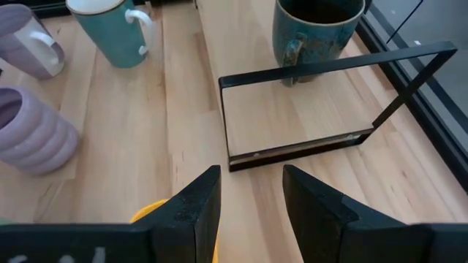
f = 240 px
**Question:** Moving your eyes downward from the top of the picture, which do you hit first: the ribbed purple mug at column 39, row 139 or the dark teal mug at column 329, row 30?
(A) the ribbed purple mug (B) the dark teal mug
**Answer:** B

**Question:** If the camera photo were rotated 180 degrees, which side of the ribbed purple mug at column 39, row 139 would the dark teal mug at column 329, row 30 appear on: right or left?
(A) right (B) left
**Answer:** B

**Question:** If this image is rotated 90 degrees clockwise, would the ribbed purple mug at column 39, row 139 end up above or below the gripper?
(A) above (B) below
**Answer:** A

**Question:** Would telling the robot to swing its gripper leftward in the camera frame send it toward it or away from it, with respect to the dark teal mug at column 329, row 30?
(A) away from it (B) toward it
**Answer:** A

